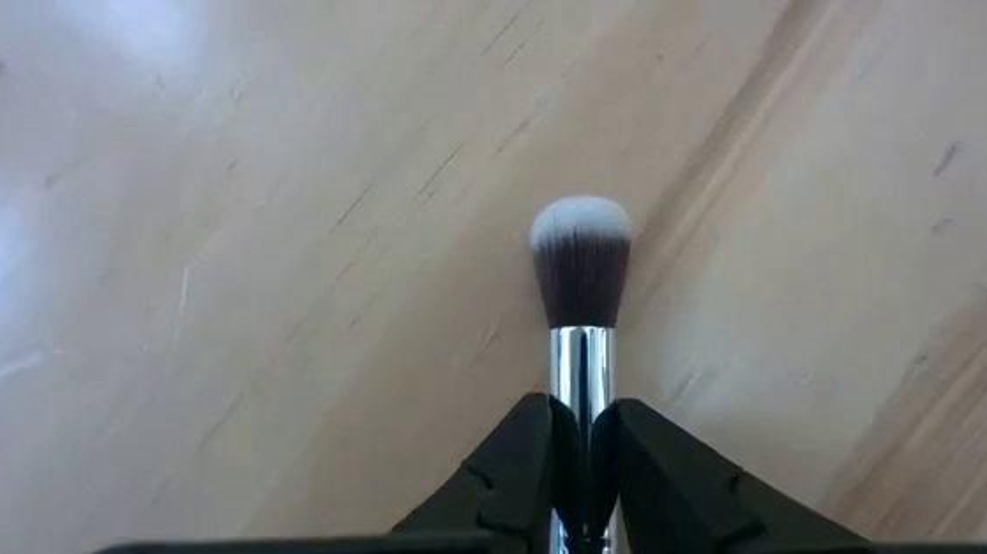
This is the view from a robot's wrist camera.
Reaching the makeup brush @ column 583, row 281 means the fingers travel 0.003m left, 0.030m up and 0.009m back.
